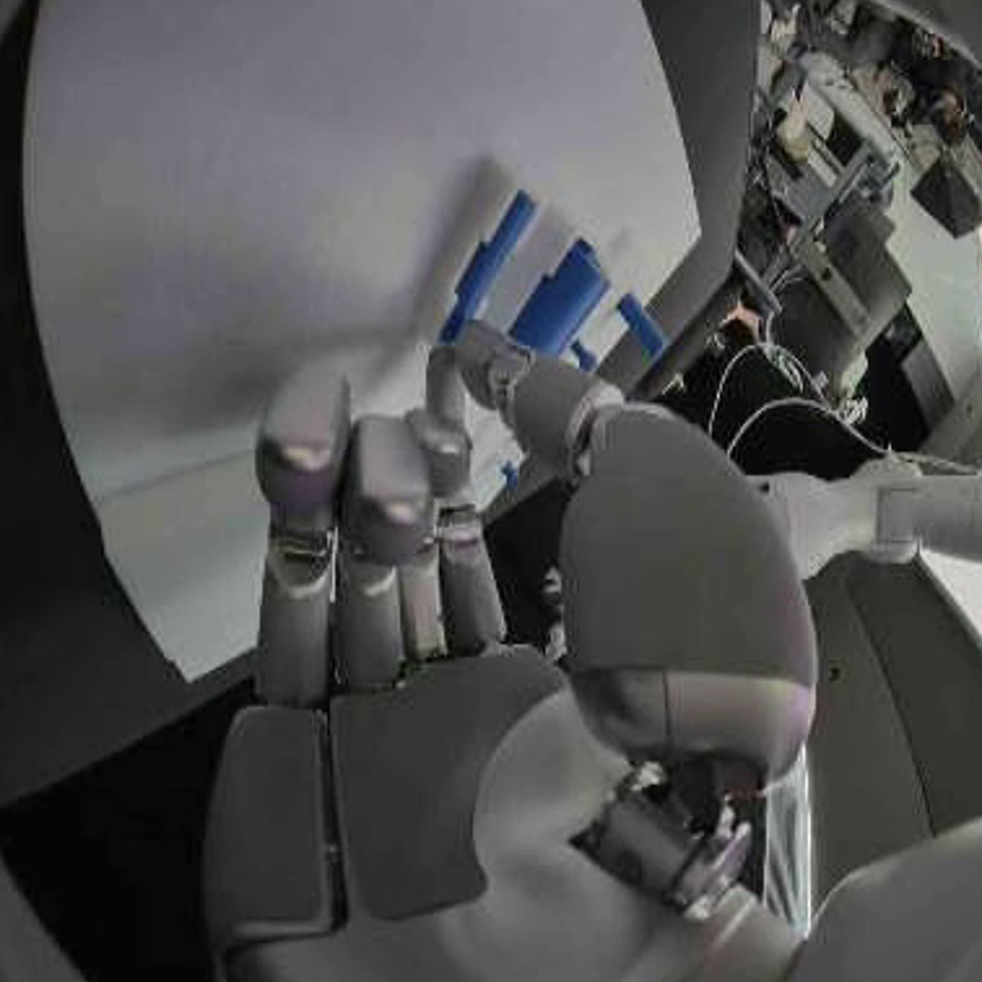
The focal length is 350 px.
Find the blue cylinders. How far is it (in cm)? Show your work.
Position in the image: (559, 297)
Edges: (538, 283), (587, 316)
Size in pixels = √((587 − 538)² + (316 − 283)²) = 59 px
Physical size ≈ 2.3 cm
Depth = focal length × physical size / size in pixels = 350 × 2.3 / 59 = 13.6 cm
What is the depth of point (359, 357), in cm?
11.4
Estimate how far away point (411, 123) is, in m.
0.069
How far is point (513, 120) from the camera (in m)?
0.086
